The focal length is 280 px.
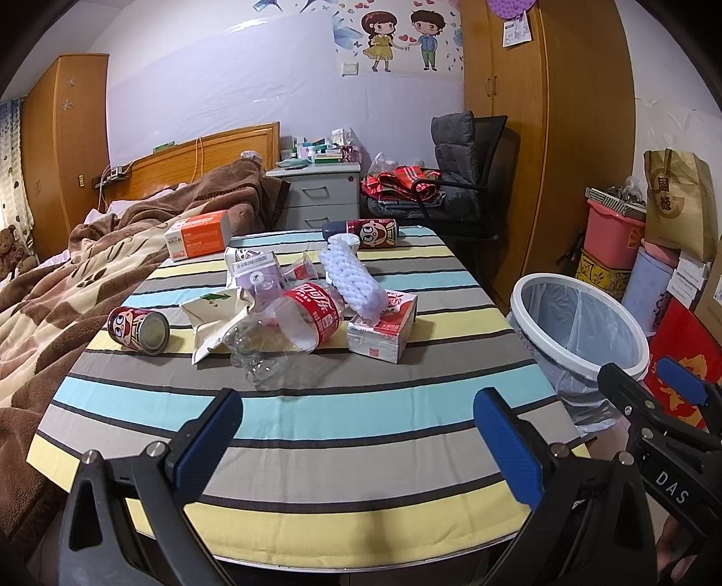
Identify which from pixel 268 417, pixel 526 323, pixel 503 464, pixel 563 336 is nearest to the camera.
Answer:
pixel 503 464

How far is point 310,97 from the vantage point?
3.876 feet

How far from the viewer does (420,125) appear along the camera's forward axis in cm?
127.7

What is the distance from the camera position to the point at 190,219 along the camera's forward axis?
0.473 m

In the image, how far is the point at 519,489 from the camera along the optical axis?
2.40 inches

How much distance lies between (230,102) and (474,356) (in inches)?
69.47

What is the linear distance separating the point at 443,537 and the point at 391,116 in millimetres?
1663

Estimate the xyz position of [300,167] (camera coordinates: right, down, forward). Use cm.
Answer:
(-23.4, -58.7, 102.3)

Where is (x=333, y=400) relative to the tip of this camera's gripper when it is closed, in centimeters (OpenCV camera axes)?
(-1.9, 3.9, 8.9)

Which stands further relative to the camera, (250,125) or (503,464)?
(250,125)

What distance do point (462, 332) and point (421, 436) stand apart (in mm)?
138

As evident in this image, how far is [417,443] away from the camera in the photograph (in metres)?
0.184

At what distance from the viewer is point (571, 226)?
2.542 feet

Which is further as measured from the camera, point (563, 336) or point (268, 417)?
point (563, 336)

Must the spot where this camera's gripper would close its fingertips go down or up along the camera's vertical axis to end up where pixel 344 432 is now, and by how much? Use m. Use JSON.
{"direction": "down", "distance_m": 0.057}

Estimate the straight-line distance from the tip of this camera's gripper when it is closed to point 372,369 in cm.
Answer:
12.0

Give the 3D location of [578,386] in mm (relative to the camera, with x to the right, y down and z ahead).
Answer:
(244, 84, 225)

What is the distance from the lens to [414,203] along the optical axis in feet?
2.975

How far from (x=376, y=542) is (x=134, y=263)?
2.696ft

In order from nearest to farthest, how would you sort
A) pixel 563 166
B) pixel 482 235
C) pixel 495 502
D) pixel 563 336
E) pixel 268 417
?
1. pixel 495 502
2. pixel 268 417
3. pixel 563 336
4. pixel 563 166
5. pixel 482 235

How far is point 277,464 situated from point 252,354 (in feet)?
0.344

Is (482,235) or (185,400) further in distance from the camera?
(482,235)

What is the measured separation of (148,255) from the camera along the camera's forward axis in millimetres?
606

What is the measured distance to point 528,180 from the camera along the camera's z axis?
0.764m

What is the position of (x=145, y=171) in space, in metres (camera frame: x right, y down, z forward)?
(-1.371, -0.901, 1.232)

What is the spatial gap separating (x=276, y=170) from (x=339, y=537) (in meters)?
1.225

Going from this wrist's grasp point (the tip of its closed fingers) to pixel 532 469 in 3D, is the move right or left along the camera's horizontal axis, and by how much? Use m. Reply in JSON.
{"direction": "right", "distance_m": 0.050}
